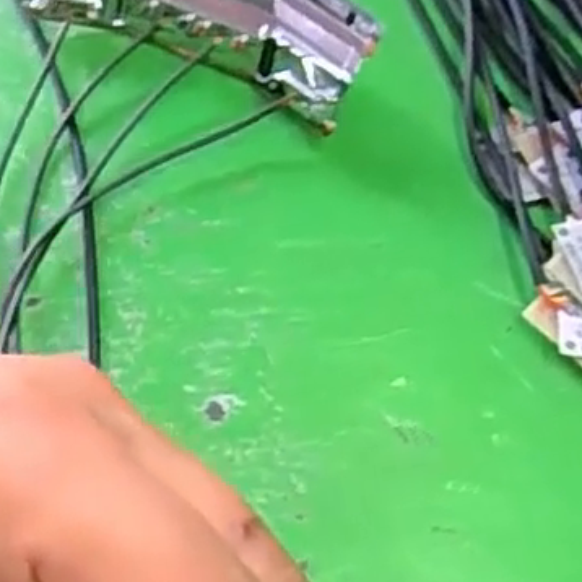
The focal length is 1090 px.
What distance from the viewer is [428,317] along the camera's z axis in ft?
0.927

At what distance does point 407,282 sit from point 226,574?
0.503 ft

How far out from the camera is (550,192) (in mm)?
299

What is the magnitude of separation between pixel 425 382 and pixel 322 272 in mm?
38

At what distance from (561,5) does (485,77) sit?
0.117 ft

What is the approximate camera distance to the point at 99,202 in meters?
0.284

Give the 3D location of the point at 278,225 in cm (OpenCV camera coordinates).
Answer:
(-0.3, -1.8, 28.9)

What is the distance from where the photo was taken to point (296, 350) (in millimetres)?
274

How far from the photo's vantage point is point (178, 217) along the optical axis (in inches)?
11.32

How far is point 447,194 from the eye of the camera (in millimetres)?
298

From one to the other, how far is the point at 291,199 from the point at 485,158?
0.055m

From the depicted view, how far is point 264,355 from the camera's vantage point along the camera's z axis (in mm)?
272

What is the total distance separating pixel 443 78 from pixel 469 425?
101 mm

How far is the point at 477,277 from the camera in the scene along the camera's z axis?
288 millimetres

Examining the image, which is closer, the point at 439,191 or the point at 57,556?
the point at 57,556

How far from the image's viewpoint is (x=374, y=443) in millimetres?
268

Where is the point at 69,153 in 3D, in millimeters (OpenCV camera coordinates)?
(-60, -37, 292)

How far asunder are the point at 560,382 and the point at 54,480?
6.69 inches

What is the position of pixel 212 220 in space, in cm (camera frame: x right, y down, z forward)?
(-2.1, -1.9, 28.8)
